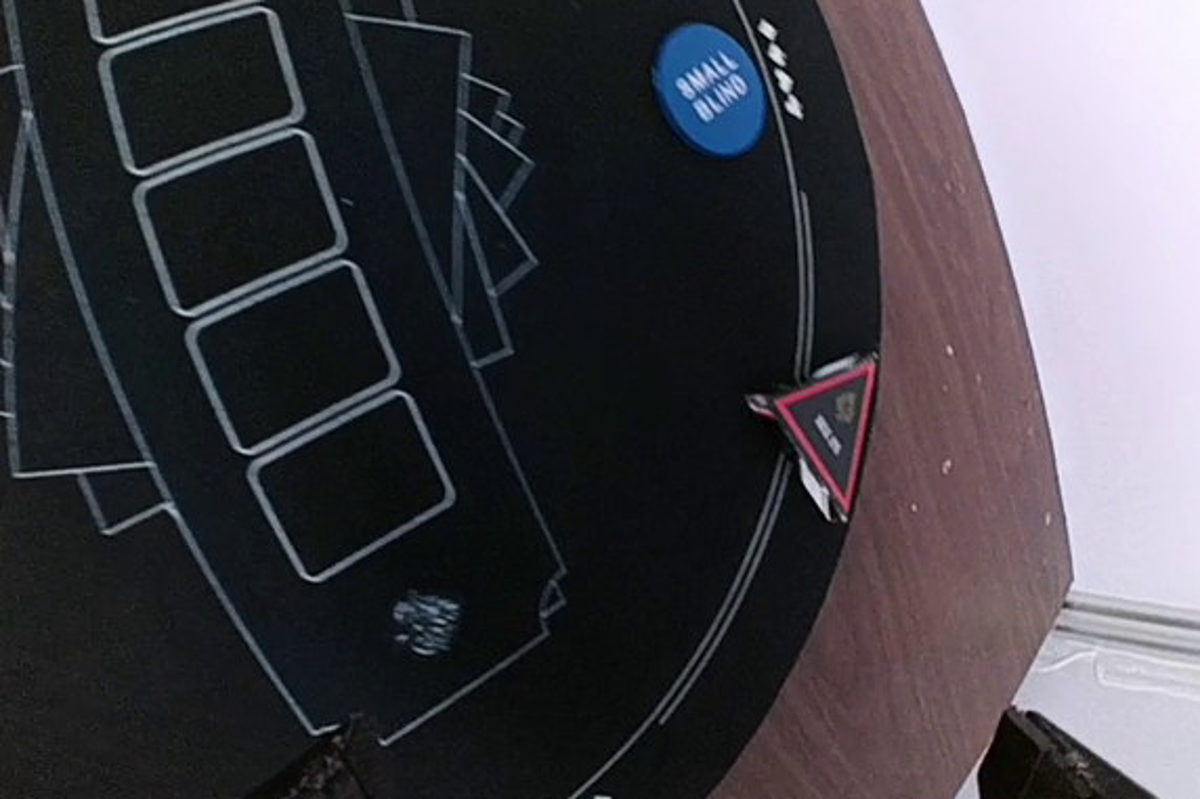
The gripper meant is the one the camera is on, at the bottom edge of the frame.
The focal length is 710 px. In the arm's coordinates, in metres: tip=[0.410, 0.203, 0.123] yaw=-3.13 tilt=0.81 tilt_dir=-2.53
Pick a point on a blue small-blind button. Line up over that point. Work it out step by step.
Blue small-blind button: pixel (716, 84)
Spot straight below the gripper: (426, 603)
Gap right in the image ~ 0.100 m
Gap up in the image ~ 0.162 m
Image right, in the arm's axes = (cos(yaw), sin(yaw)) = (cos(-3.13), sin(-3.13)) = (-1.000, -0.012)
Image up, in the arm's axes = (-sin(yaw), cos(yaw)) = (0.012, -1.000)
Move = gap right * image right + gap up * image up = 0.100 * (-1.000, -0.012) + 0.162 * (0.012, -1.000) = (-0.098, -0.163) m
Goal = tip + move = (0.410, 0.203) + (-0.098, -0.163) = (0.312, 0.040) m
Distance to move = sqrt((-0.098)**2 + (-0.163)**2) = 0.190 m
Already lined up (within 0.02 m)? 0.190 >= 0.02, so no
